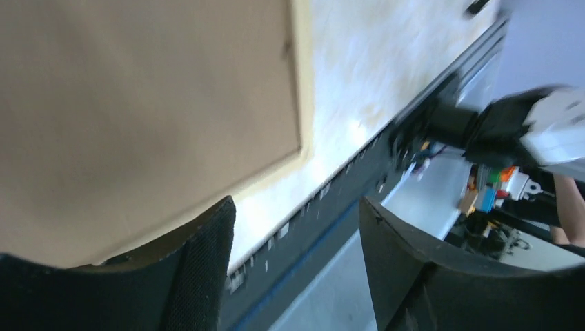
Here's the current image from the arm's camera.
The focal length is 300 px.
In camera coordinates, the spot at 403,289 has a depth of 9 centimetres.
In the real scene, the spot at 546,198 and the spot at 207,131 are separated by 129 centimetres, point to point.
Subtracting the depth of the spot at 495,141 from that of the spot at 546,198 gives 71 centimetres.
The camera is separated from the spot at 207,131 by 19 centimetres.
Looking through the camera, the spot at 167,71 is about 16 centimetres away.
